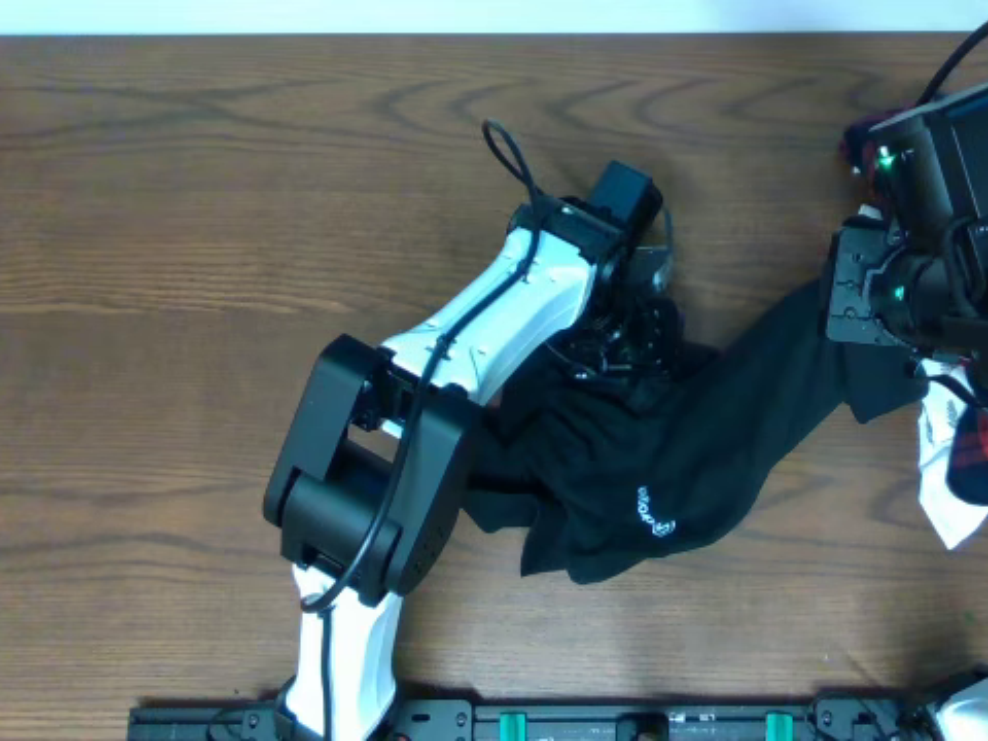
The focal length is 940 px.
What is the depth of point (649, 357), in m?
0.795
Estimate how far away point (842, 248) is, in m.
0.529
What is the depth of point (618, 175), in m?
0.728
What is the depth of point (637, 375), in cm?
81.3
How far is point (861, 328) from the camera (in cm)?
53.7
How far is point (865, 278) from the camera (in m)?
0.532
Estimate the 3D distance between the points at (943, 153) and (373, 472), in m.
0.335
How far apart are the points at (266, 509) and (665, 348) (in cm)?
37.6
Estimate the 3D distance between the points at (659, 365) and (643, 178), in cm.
15.7
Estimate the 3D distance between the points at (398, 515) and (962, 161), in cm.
32.3
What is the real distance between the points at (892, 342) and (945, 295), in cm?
9.9
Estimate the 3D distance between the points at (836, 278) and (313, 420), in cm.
29.9
